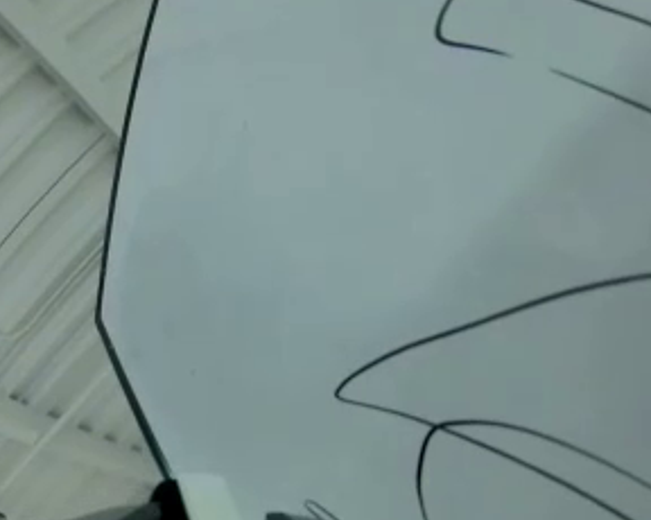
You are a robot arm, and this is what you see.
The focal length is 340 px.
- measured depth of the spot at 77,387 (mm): 1550
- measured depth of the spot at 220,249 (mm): 215
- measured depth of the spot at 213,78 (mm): 250
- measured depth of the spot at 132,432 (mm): 1943
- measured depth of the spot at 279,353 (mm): 168
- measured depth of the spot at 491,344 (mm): 108
